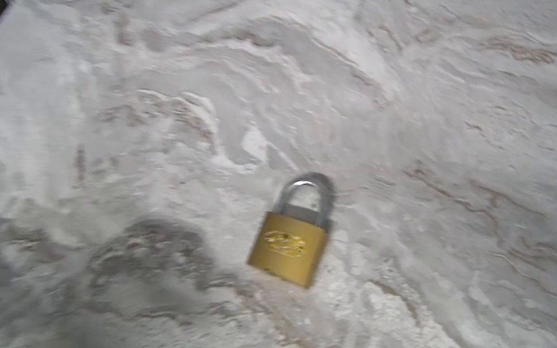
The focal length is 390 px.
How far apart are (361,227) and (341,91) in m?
0.113

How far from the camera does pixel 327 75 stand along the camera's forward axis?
1.105ft

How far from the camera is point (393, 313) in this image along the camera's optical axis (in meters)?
0.241

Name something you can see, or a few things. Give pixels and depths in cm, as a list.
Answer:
- short-shackled padlock (288, 245): 26.5 cm

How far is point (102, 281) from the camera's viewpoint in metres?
0.323

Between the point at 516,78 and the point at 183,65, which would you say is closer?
the point at 516,78

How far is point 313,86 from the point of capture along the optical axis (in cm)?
33.7

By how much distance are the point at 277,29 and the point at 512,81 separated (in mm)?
208

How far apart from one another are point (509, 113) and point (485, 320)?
0.446 feet

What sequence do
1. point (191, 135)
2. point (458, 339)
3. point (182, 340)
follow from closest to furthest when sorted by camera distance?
point (458, 339) → point (182, 340) → point (191, 135)

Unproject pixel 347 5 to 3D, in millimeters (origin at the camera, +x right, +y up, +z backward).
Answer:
(63, 144, -364)

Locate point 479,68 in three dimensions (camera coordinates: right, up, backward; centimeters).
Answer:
(15.1, 7.4, -29.3)

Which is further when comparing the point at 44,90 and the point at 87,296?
the point at 44,90

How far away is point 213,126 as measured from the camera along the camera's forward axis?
1.163 feet

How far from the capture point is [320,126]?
317 millimetres

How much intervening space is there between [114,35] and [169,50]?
91mm

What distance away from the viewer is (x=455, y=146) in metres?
0.274

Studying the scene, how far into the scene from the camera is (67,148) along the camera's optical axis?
405 millimetres
